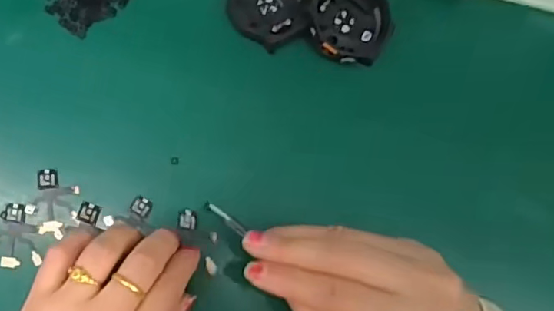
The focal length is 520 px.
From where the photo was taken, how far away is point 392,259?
245 mm

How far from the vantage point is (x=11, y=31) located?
0.932 ft

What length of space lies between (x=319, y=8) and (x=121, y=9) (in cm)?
11.7

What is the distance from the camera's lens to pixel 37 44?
0.288 meters

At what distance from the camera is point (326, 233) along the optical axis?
0.265 metres

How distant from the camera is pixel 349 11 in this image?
0.335 meters

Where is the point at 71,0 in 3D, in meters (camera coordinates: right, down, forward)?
(-0.124, -0.093, 0.296)

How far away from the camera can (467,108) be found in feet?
3.108

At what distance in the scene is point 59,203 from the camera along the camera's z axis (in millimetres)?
276

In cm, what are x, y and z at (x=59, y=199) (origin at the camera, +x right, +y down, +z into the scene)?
(-12.4, 2.5, 27.6)

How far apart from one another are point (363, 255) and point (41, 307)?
153mm

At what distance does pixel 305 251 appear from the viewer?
0.254m

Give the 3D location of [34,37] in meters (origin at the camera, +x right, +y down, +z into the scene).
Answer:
(-0.144, -0.071, 0.288)

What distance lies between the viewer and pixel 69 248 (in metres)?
0.241
